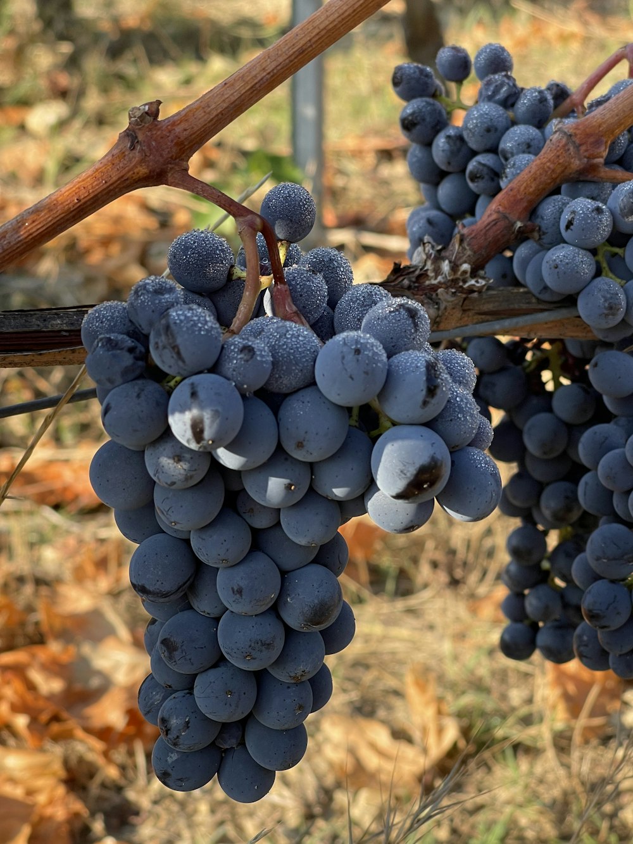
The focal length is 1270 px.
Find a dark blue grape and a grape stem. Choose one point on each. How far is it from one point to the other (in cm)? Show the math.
Dark blue grape: at (185, 765), depth ≈ 27.0 cm
Grape stem: at (250, 250), depth ≈ 25.4 cm
Offset across the image ≈ 10.8 cm
Depth offset = 27.0 − 25.4 = 1.6 cm
Straight-line distance = √(offset across the image² + depth offset²) = √(10.8² + 1.6²) = 10.9 cm
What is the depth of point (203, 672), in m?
0.267
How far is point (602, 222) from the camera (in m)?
0.306
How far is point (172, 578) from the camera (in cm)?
25.7
